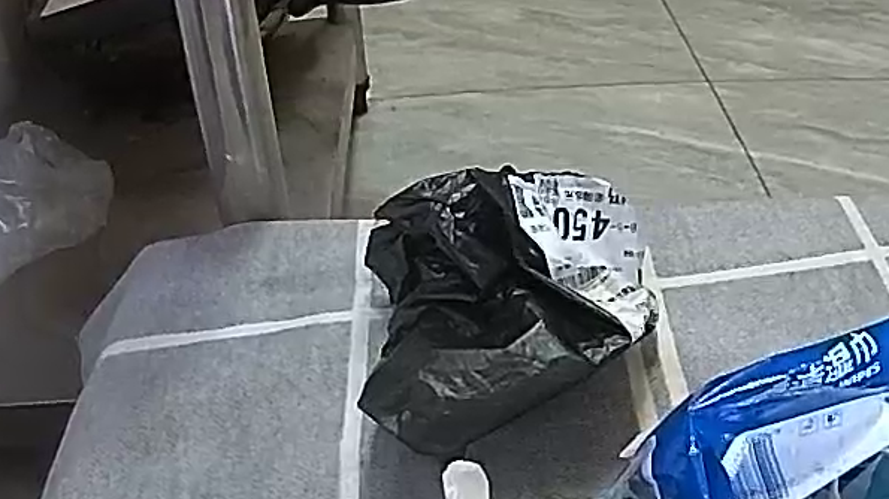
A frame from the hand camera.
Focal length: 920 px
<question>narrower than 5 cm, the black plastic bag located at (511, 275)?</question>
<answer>no</answer>
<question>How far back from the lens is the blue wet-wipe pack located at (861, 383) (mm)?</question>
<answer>Maybe 222 mm.</answer>
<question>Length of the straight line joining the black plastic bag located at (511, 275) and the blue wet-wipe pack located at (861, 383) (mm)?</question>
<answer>About 160 mm apart.</answer>
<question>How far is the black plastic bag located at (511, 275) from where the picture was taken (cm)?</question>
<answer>I'd say 34.7 cm.</answer>
